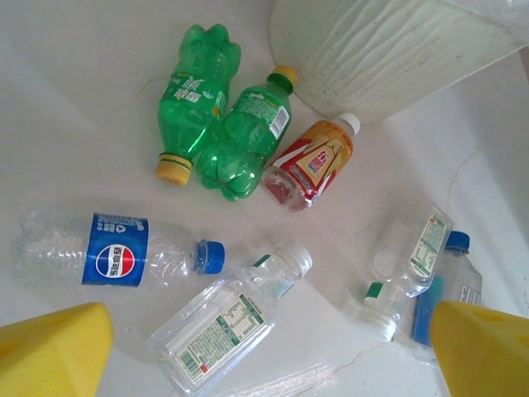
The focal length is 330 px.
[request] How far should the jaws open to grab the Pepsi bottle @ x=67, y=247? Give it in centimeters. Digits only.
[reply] 5.3
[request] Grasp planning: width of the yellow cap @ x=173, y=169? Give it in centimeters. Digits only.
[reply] 2.9
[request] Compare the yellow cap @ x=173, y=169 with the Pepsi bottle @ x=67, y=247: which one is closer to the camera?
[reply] Pepsi bottle
